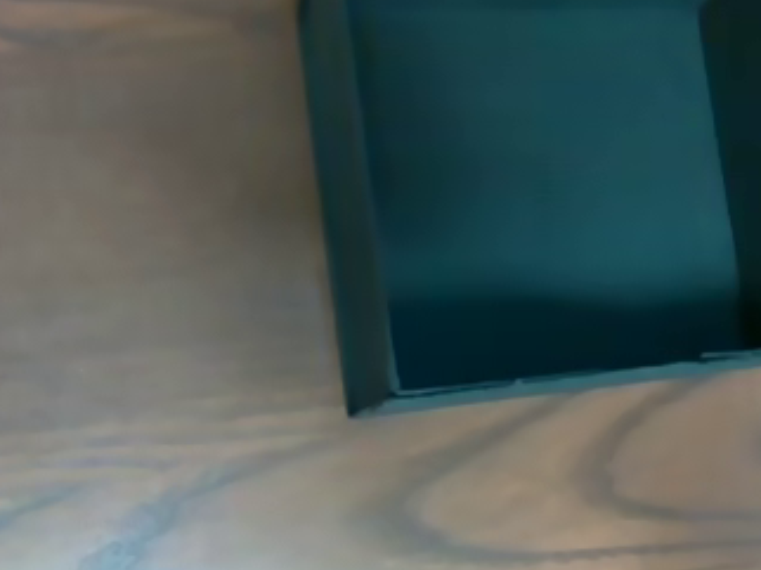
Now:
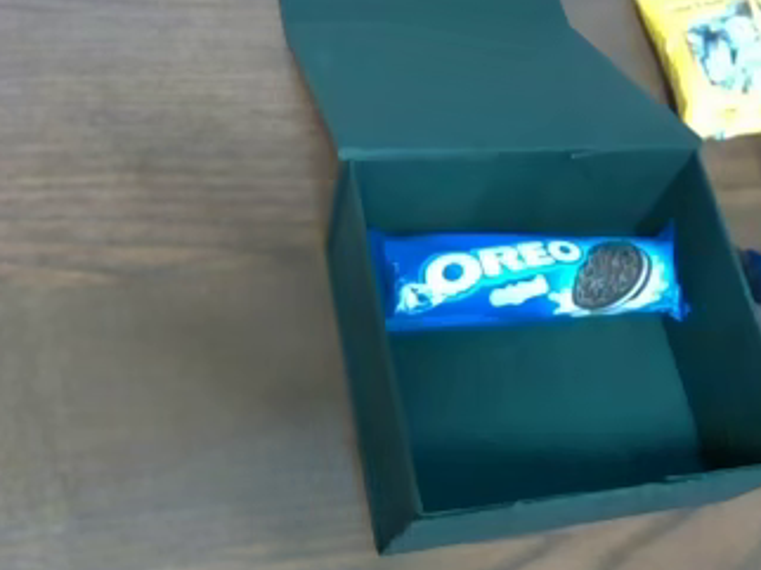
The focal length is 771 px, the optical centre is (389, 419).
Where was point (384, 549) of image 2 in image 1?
[355, 414]
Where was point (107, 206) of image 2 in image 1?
out of view
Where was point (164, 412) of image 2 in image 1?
[93, 231]
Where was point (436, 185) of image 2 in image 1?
out of view
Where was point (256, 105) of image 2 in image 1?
out of view
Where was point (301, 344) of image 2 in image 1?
[265, 144]
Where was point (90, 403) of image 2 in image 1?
out of view
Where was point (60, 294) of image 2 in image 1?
out of view
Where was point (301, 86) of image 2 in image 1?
out of view
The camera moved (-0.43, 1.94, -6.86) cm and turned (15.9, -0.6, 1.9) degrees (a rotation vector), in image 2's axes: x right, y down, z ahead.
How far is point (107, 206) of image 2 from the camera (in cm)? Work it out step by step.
Match in image 1: out of view, so can't triangulate
Depth ≈ 42.5 cm
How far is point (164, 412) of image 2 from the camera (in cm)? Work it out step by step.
Match in image 1: (93, 231)
Lens distortion: small
Without the rotation = (93, 231) rotated by (-15.9, 0.6, -1.9) degrees = (107, 458)
Disparity in x = 107 - 164 = -57 px
Pixels from centre = 107 - 389 = -282 px
Depth = (focal length * move right - pixels from centre * move ahead) / disparity = (771 * (-0.43) - (-282) * (-6.86)) / (-57) = (-331.53 - 1934.52) / (-57) = -2266.05 / (-57) = 39.8 cm
